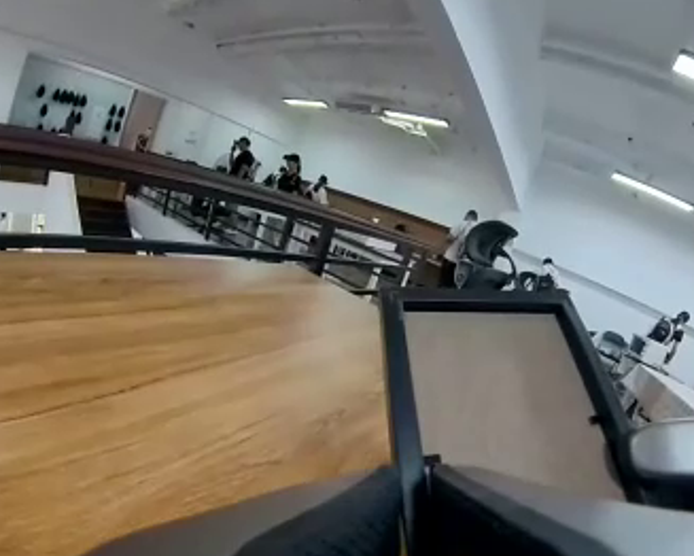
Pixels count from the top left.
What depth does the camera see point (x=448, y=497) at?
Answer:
8.3 centimeters.
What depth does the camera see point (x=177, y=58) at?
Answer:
473.7 centimeters.
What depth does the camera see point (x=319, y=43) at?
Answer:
434.8 centimeters.
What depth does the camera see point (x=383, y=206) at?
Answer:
563.2 centimeters.
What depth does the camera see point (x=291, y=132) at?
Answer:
651.0 centimeters.
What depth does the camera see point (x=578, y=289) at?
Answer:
432.8 centimeters.
